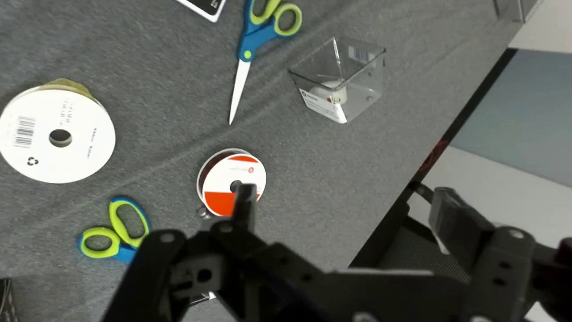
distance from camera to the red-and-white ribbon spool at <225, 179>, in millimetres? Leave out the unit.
457

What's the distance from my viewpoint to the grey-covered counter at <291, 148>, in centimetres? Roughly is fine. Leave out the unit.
53

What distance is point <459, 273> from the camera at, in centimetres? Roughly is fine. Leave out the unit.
117

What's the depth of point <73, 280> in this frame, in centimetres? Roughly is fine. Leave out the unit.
42

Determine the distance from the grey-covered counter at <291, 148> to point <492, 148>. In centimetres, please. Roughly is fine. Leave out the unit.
193

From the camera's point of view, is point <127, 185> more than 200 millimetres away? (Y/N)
Y.

